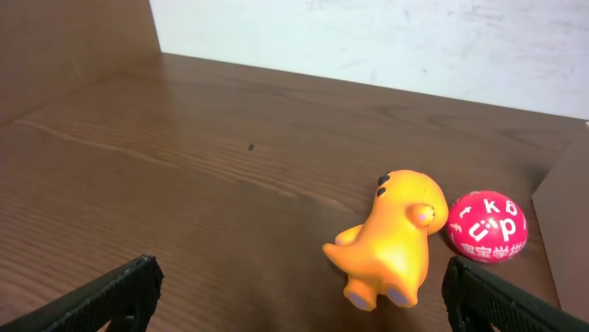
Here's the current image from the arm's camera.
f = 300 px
The estimated depth of the red ball near <487, 226> from the camera is 24.6 centimetres.
The vector from the orange dinosaur near <391, 242> to the red ball near <487, 226> has a length of 9.4 centimetres.
Measured from the camera, the orange dinosaur near <391, 242> is 21.5 centimetres away.
